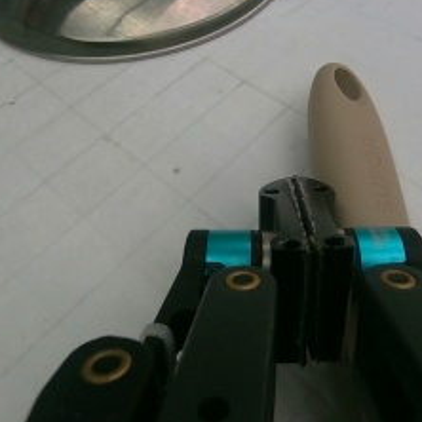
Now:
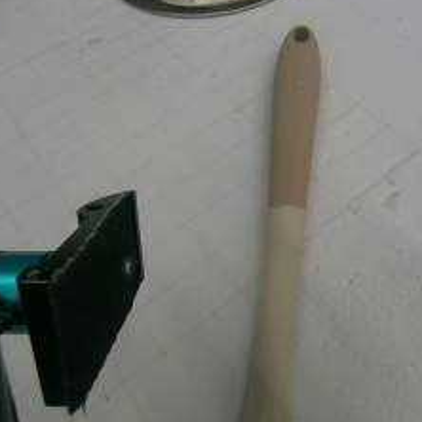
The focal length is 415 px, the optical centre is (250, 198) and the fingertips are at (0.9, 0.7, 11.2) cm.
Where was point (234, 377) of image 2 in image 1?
out of view
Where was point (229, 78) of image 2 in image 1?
[206, 171]
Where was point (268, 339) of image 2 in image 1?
out of view
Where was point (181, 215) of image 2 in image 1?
out of view
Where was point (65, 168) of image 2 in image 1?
out of view
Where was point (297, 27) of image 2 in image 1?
[332, 70]
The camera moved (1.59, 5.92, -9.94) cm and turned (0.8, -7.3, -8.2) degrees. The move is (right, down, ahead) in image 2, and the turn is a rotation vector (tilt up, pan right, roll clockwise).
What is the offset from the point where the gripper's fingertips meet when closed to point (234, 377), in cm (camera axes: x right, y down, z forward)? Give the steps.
Same point in image 1: out of view, so can't triangulate
Depth ≈ 14.2 cm
Right of the camera = (x − centre x) × depth ÷ focal length = (234 − 250) × 14.2 ÷ 415 = -0.5 cm
Down from the camera = (y − centre y) × depth ÷ focal length = (377 − 198) × 14.2 ÷ 415 = 6.1 cm
From the fingertips = (right, down, depth) − fingertips = (-0.5, 6.1, 14.2) − (0.9, 0.7, 11.2) = (-1.4, 5.4, 3.0) cm
Between the fingers? no
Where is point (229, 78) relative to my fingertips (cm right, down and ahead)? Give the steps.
Same point in image 1: (206, 171)
Lens distortion: small
With the camera's turn undone = (206, 171) rotated by (-0.8, 7.3, 8.2) degrees = (263, 175)
Disparity in y = 175 − 78 = 97 px
Pixels from centre = 175 − 198 = -23 px
Depth = (focal length × move down − pixels from centre × move ahead) ÷ disparity = (415 × 5.92 − (-23) × (-9.94)) ÷ 97 = (2456.8 − 228.62) ÷ 97 = 2228.18 ÷ 97 = 23.0 cm
Right of the camera = (x − centre x) × depth ÷ focal length = (229 − 250) × 23.0 ÷ 415 = -1.2 cm
Down from the camera = (y − centre y) × depth ÷ focal length = (78 − 198) × 23.0 ÷ 415 = -6.7 cm
From the fingertips = (right, down, depth) − fingertips = (-1.2, -6.7, 23.0) − (0.9, 0.7, 11.2) = (-2.1, -7.4, 11.8) cm
Between the fingers? no
